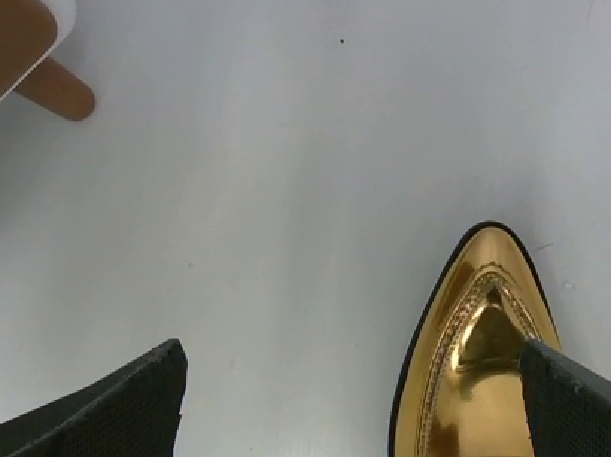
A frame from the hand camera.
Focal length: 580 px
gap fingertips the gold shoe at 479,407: 157 millimetres.
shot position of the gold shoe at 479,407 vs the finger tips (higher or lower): Lower.
